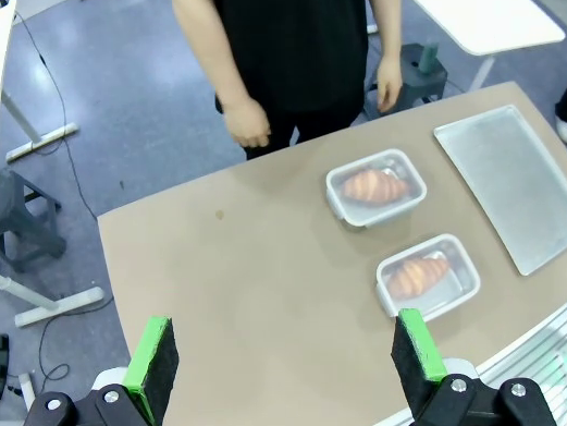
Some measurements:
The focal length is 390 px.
### How far back from the lens is pixel [452, 136]?
(A) 133.9 centimeters
(B) 90.3 centimeters
B

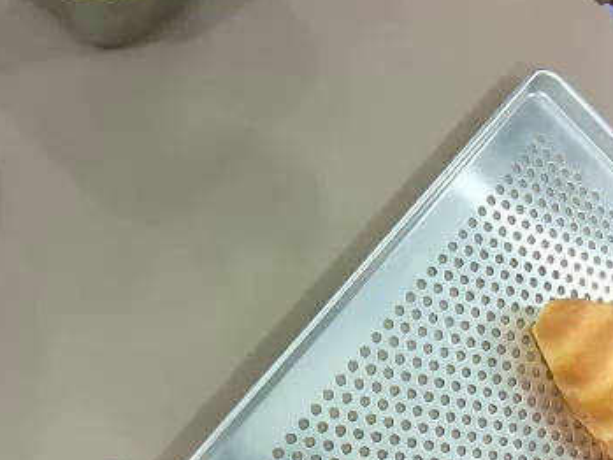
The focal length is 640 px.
### How far back from the lens is pixel [153, 44]?
(A) 28.6 centimeters
(B) 42.7 centimeters
A

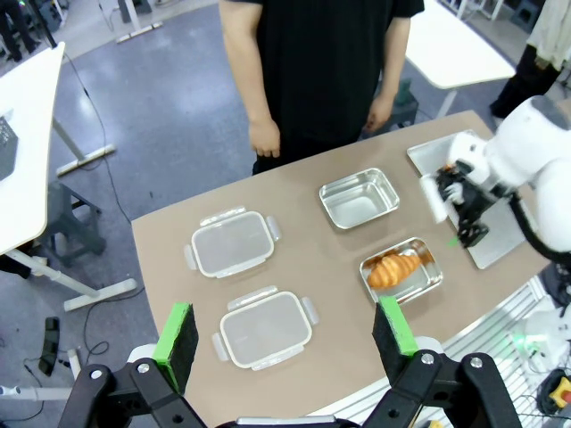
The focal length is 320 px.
### How far back from the lens is pixel [362, 59]?
(A) 69.9 centimeters
(B) 142.8 centimeters
A

